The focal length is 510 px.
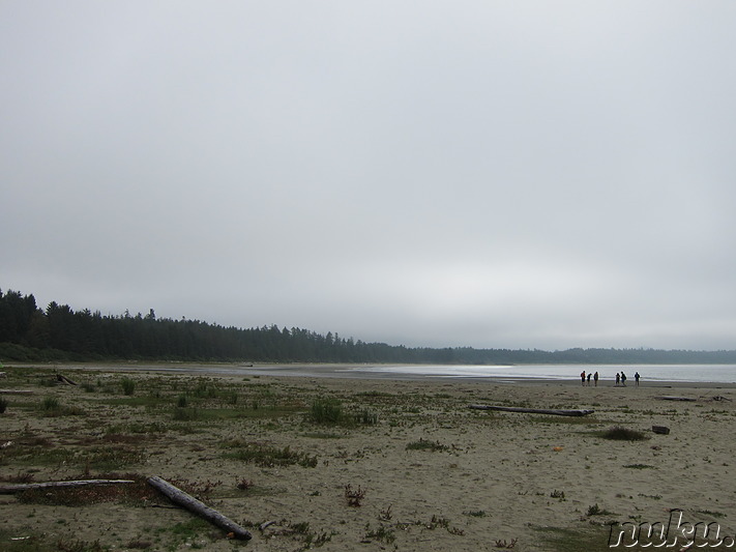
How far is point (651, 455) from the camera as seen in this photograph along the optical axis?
15.5 meters

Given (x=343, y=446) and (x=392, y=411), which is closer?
(x=343, y=446)

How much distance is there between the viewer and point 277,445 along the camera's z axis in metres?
15.9

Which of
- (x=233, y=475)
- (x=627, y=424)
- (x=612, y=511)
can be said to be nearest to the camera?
(x=612, y=511)

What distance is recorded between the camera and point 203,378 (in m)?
51.6

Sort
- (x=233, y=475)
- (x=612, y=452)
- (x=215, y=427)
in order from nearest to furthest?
(x=233, y=475), (x=612, y=452), (x=215, y=427)

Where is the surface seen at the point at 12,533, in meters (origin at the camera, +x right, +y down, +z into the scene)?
(-5.50, 4.01, 8.06)

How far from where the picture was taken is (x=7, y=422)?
18.9 m

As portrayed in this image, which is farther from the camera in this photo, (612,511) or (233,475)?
(233,475)

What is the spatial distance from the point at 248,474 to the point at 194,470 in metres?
1.34

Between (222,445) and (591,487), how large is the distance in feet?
33.6

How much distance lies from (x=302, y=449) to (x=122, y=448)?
16.3 feet

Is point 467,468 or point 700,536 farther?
point 467,468

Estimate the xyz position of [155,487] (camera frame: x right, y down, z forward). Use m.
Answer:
(-4.32, 4.32, 10.54)

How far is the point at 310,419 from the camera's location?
2162 cm

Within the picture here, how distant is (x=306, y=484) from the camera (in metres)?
11.6

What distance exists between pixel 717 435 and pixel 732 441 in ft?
5.03

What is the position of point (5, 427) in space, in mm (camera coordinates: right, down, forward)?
(-12330, 5172, 17739)

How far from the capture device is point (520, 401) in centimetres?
3445

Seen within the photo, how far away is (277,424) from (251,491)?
9.66 m

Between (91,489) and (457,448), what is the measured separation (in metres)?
10.1

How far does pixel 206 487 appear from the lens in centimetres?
1073

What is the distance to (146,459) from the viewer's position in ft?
43.6
